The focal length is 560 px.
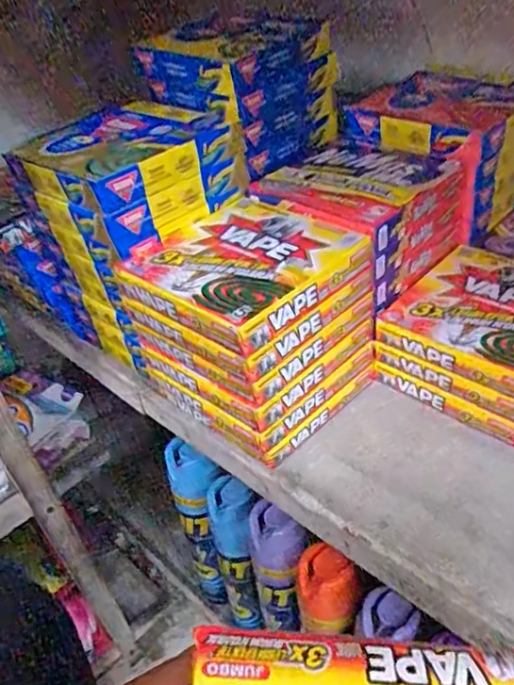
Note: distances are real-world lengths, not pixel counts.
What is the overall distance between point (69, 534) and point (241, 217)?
37.9 centimetres

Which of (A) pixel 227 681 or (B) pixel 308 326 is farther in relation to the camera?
(B) pixel 308 326

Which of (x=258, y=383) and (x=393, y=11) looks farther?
(x=393, y=11)

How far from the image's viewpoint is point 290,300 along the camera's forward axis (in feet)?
1.161

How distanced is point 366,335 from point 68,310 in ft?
0.984

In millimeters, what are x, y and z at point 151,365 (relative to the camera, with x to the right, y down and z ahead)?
(-85, 19, 454)

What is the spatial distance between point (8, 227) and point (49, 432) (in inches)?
8.13

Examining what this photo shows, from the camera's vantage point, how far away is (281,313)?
0.353 metres

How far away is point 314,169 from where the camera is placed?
48.4 centimetres

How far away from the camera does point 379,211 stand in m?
0.418

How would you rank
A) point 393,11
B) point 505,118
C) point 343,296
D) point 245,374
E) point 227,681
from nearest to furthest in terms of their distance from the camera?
1. point 227,681
2. point 245,374
3. point 343,296
4. point 505,118
5. point 393,11

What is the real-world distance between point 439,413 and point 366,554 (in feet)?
0.479

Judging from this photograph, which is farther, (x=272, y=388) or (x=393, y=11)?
(x=393, y=11)

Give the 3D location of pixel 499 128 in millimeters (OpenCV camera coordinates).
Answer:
(202, -177, 468)

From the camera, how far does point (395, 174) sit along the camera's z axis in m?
0.464

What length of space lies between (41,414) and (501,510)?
18.19 inches

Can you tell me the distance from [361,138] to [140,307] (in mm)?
280

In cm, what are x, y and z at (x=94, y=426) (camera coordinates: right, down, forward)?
(-17.3, 9.0, 59.7)

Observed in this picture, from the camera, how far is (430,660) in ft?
0.647

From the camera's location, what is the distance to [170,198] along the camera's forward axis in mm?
427

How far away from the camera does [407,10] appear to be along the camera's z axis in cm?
56.4

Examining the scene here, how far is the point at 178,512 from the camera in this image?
0.651 m

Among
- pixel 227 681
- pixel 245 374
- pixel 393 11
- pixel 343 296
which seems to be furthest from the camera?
pixel 393 11
